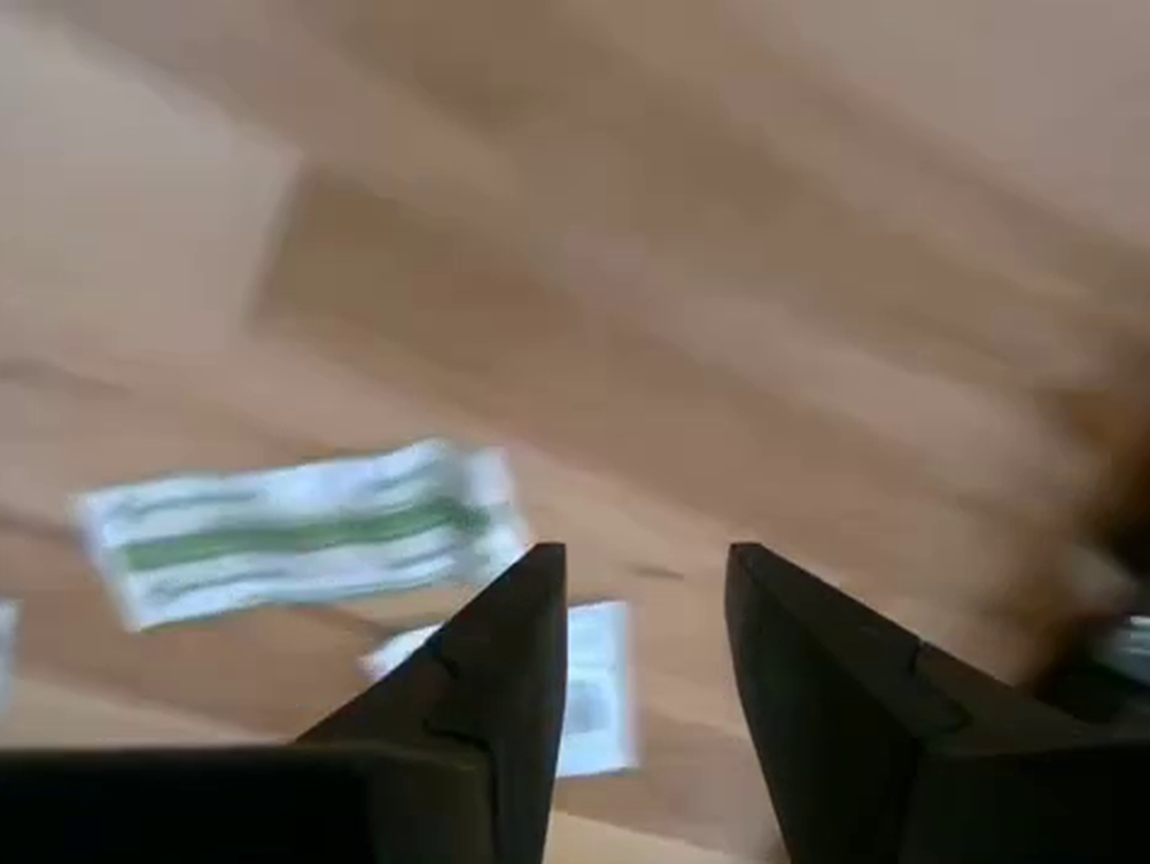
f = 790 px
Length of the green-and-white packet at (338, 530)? 3.4 inches
